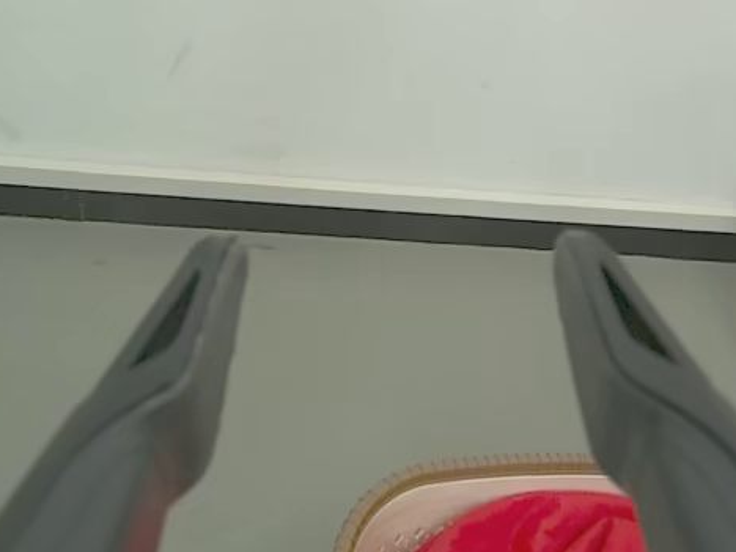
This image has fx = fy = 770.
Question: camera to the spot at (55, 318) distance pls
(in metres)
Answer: 0.708m

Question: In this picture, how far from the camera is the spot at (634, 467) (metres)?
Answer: 0.083m

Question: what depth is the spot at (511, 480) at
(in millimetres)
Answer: 474mm

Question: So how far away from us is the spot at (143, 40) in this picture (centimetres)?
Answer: 67.1cm

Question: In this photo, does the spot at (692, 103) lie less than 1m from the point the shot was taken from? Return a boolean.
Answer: true

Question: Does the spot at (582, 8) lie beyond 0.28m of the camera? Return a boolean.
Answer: true

